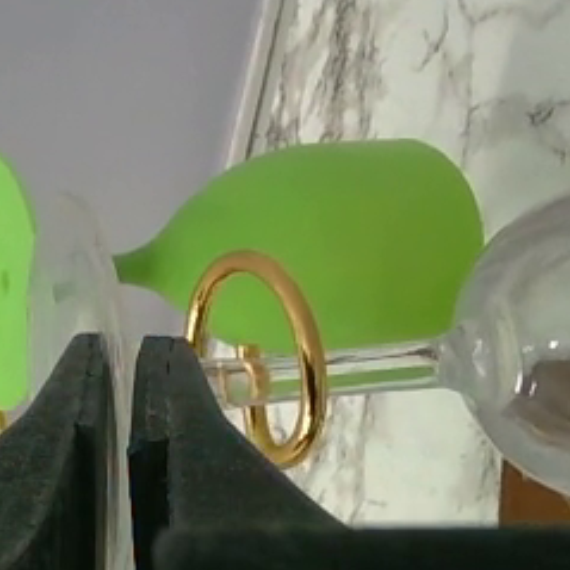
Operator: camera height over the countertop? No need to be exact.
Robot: 370 mm
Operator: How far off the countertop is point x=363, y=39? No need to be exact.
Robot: 0 mm
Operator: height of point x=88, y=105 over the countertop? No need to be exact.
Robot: 100 mm
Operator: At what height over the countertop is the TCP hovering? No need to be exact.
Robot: 292 mm
